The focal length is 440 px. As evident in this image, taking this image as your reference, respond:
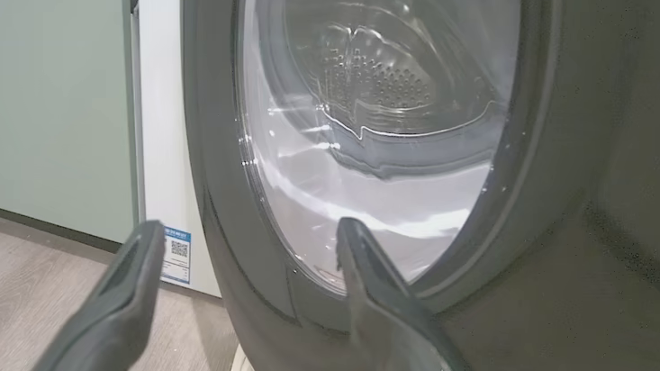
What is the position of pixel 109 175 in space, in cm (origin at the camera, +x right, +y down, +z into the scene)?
(-31.8, -1.5, 60.4)

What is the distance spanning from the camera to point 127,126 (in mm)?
555

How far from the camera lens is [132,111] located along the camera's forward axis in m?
0.542

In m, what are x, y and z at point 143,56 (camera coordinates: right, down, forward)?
(-0.219, -0.153, 0.496)

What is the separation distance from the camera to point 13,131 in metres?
0.588

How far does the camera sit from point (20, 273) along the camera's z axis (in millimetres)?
702

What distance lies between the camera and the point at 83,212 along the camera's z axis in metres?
0.655

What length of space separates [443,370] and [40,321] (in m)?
0.755

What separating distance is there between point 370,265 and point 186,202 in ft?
1.813

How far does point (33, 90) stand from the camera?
544 millimetres

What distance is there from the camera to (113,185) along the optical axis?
2.018ft

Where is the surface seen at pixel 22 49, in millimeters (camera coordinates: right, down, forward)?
(-394, -175, 514)

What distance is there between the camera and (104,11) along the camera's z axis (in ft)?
1.551

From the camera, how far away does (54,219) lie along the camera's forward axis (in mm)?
678
